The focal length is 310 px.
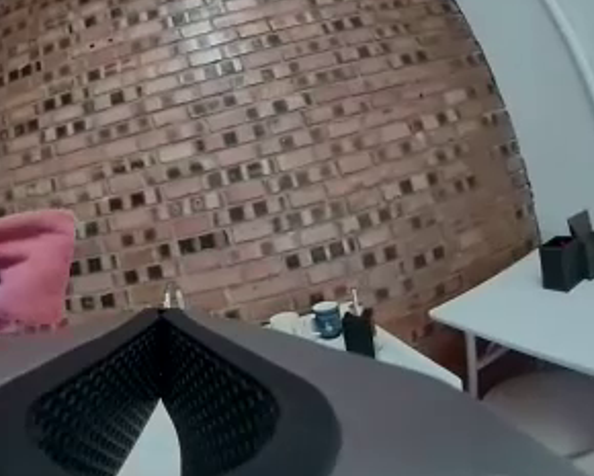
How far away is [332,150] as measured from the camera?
1.036 metres

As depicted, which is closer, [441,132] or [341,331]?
[341,331]

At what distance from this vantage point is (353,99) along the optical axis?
3.434 feet

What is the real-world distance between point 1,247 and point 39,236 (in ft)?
0.096

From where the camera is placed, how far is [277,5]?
97.0 cm

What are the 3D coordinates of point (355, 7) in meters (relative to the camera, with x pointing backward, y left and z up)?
(-1.042, -0.292, 0.842)

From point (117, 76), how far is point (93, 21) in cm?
29.4

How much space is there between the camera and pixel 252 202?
98.3 cm

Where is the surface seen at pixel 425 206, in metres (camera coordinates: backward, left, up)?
(-1.122, -0.440, 0.095)

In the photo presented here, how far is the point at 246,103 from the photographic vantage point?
3.153ft

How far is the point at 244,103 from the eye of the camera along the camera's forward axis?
96.0cm

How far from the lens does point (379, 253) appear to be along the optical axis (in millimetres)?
1091

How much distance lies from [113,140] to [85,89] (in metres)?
0.241

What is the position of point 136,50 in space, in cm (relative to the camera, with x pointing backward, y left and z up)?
(-85.4, 53.0, 66.2)

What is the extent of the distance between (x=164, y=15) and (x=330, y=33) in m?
0.626

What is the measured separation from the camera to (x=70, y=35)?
2.561 feet

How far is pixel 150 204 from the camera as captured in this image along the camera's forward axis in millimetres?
906

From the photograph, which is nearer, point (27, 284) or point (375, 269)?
point (27, 284)

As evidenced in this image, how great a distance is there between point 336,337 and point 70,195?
0.955 metres

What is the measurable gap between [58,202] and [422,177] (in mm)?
1262

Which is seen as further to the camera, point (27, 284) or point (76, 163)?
point (76, 163)
